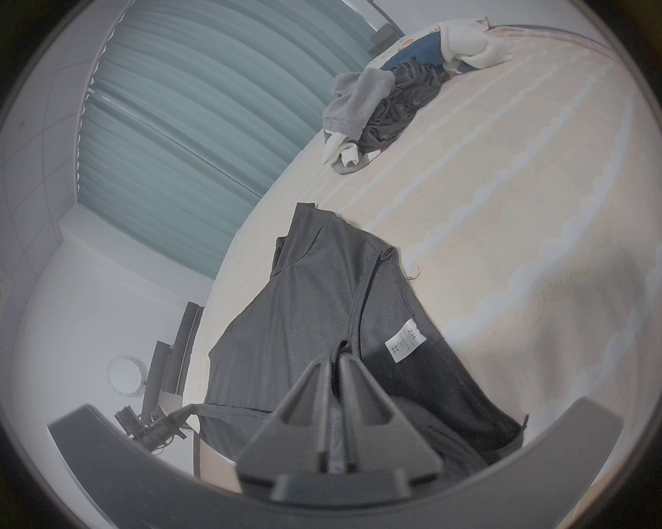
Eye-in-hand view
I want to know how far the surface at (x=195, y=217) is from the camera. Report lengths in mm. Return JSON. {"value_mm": 1639}
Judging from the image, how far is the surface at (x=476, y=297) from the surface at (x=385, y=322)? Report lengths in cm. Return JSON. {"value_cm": 7.1}
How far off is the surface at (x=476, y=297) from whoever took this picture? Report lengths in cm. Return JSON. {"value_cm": 9.9}
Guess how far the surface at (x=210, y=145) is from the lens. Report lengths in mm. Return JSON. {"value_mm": 1163}
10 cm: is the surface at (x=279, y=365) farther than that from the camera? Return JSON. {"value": true}
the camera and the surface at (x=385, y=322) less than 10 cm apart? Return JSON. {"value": false}
